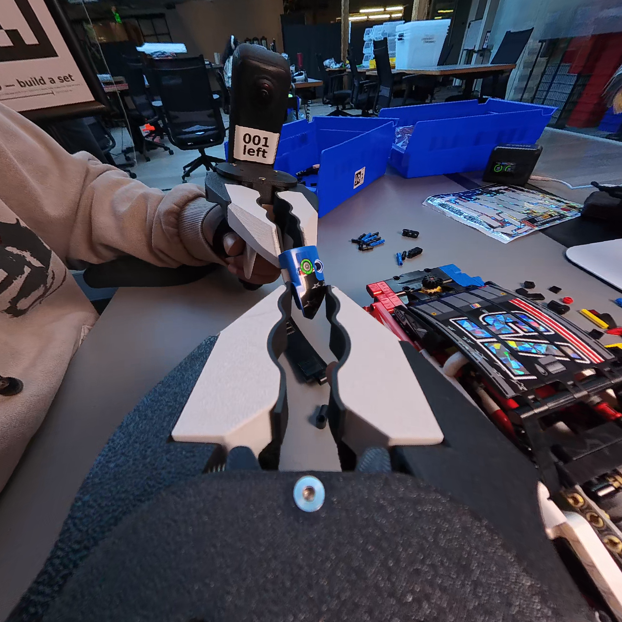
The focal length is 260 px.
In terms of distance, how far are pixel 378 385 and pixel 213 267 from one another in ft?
1.075

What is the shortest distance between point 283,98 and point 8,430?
0.317 meters

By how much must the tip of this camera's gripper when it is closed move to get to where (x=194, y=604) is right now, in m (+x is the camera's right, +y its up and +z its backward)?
(-0.017, -0.057, 0.115)

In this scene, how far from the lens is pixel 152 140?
3790mm

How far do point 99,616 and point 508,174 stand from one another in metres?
0.681

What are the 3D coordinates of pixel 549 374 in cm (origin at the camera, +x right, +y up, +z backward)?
(12.1, -3.3, -13.3)

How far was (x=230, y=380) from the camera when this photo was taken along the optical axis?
0.078 meters

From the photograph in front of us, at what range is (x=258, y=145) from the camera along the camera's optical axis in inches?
9.54

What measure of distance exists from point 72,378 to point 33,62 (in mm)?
646

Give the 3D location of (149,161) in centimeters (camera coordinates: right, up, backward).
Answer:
(-221.3, 205.7, -358.2)

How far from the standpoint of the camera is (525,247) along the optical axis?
343 mm

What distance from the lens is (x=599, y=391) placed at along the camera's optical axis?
130mm

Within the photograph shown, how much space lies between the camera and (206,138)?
257.6 centimetres

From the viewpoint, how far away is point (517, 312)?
0.166 meters

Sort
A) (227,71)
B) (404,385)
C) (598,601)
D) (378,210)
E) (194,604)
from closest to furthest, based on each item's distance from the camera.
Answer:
(194,604), (404,385), (598,601), (378,210), (227,71)

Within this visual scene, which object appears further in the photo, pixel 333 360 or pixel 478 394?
pixel 333 360

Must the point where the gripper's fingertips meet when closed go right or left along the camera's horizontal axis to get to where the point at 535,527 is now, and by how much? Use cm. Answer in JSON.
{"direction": "right", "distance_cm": 4.2}

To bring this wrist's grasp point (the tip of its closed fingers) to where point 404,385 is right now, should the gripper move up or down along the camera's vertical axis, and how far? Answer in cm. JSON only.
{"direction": "down", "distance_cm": 3.6}

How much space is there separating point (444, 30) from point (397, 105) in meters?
1.391

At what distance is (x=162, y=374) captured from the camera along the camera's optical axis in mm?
235

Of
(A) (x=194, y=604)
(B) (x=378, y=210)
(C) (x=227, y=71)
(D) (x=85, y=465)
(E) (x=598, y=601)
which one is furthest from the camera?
(C) (x=227, y=71)

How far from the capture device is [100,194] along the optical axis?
1.015 ft

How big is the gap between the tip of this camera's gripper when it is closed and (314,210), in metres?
0.080

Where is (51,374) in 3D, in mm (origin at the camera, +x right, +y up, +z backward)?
(-215, -53, -216)

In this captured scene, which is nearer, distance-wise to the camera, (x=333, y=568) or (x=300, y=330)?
(x=333, y=568)

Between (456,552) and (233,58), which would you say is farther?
(233,58)

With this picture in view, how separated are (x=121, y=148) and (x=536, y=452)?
5.204 m
